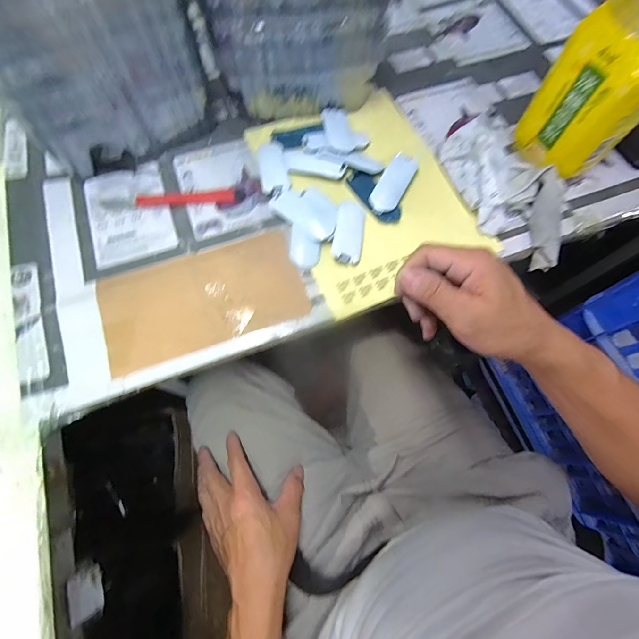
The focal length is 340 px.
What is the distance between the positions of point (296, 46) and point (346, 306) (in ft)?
0.94

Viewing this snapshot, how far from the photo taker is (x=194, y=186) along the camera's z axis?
1.342 ft

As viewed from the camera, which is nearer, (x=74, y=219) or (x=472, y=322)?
(x=472, y=322)

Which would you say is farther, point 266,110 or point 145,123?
point 266,110

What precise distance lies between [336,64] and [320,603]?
59.5 centimetres

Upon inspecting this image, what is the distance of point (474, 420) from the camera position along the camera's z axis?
0.48 meters

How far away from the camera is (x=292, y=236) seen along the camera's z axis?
1.232 ft

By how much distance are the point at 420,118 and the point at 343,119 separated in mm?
108

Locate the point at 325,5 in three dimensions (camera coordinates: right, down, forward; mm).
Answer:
(6, -310, 331)

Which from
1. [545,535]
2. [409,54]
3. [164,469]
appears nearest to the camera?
[545,535]

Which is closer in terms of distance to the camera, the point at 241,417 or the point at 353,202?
the point at 353,202

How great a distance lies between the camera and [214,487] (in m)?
0.39

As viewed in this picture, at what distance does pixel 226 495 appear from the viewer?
1.246 feet

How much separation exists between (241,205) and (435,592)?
43.5 centimetres

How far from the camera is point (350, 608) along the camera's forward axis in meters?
0.34

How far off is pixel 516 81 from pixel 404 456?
0.56 meters

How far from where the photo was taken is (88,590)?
307 millimetres

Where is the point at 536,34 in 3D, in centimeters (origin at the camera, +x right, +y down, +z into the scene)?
(32.8, -43.1, 50.7)

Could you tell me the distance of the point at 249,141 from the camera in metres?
0.43

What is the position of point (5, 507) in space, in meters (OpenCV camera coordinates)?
(-0.268, 0.161, 0.287)

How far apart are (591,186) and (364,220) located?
0.29 m

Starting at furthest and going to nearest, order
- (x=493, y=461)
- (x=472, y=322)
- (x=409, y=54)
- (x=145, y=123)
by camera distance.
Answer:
1. (x=409, y=54)
2. (x=493, y=461)
3. (x=145, y=123)
4. (x=472, y=322)

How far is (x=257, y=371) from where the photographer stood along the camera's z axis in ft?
1.58
